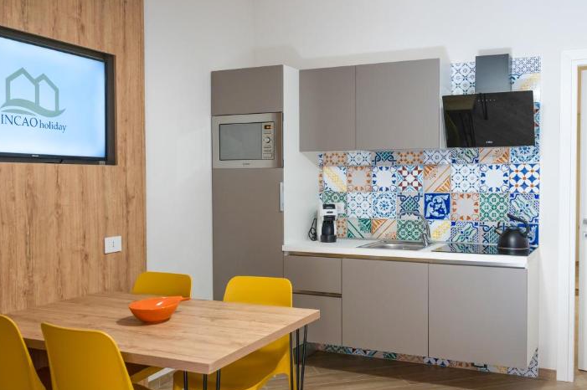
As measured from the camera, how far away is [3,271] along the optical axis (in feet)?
9.23

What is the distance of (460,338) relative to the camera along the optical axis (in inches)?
142

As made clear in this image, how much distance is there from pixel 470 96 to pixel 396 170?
2.81 ft

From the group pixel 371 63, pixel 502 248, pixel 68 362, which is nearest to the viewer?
pixel 68 362

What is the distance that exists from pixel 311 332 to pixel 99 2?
2.51 m

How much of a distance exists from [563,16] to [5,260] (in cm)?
361

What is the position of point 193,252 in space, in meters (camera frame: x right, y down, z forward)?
(-0.72, 0.41, 4.21)

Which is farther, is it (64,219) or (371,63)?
(371,63)

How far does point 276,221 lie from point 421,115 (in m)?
1.26

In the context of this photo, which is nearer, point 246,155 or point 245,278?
point 245,278

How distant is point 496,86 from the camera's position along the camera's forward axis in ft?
12.5

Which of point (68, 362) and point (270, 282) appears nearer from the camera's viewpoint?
point (68, 362)

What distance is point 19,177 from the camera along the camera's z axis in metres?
2.89

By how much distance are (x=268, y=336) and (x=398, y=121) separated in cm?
216

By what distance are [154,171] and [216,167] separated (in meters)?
0.65

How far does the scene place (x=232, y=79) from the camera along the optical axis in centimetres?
430

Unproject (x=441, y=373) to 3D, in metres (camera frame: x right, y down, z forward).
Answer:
(1.05, 1.26, 4.02)

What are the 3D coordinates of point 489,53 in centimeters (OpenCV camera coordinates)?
(137, -99, 397)

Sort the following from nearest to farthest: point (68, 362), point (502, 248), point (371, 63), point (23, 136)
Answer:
point (68, 362)
point (23, 136)
point (502, 248)
point (371, 63)

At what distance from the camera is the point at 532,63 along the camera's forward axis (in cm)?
384

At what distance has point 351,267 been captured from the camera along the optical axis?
12.9ft

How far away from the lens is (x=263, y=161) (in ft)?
13.8

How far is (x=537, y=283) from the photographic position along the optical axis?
12.4 feet
